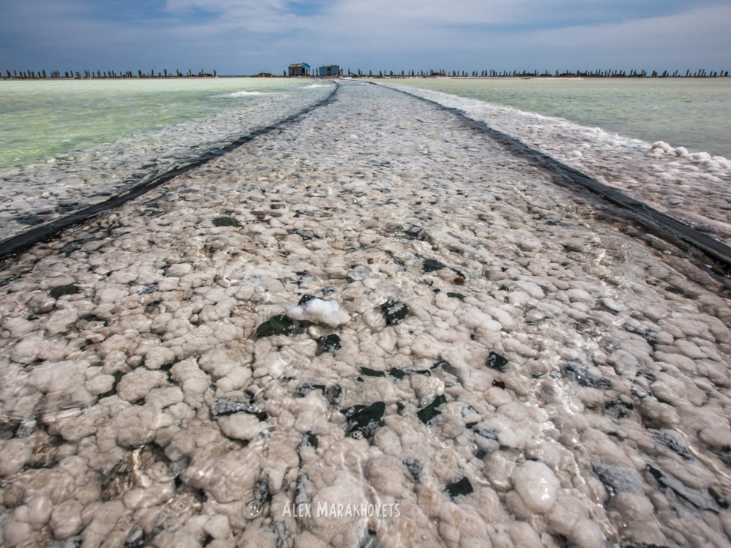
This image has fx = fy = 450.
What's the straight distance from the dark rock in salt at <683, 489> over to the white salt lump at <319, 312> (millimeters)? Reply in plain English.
755 millimeters
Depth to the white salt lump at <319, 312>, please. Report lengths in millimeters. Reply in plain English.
Approximately 1115 millimeters.
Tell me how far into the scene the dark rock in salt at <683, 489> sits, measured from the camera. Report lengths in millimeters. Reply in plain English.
Close to 735 millimeters.
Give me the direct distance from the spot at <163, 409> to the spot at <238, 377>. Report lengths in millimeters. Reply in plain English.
It comes to 155 millimeters.
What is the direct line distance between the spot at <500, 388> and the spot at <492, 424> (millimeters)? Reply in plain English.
Around 97 millimeters.
